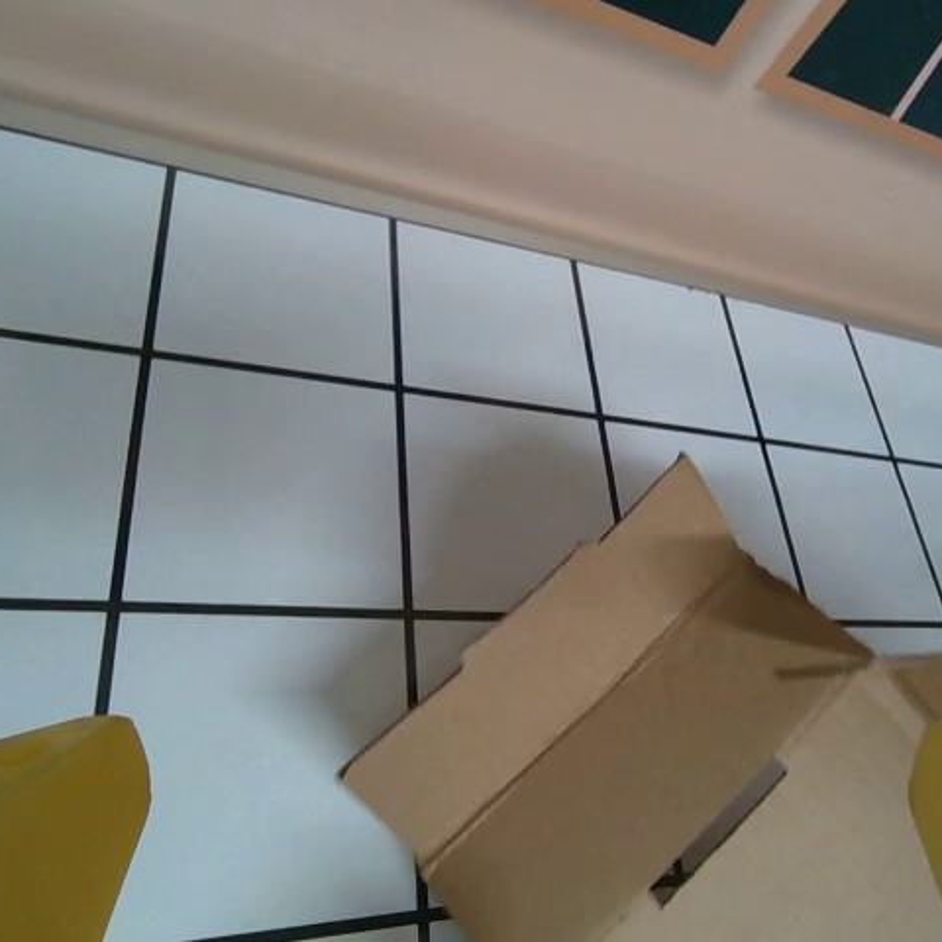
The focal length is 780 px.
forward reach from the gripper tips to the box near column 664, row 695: 12.0 centimetres
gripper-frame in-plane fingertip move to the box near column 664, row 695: right 4.4 centimetres; down 9.9 centimetres
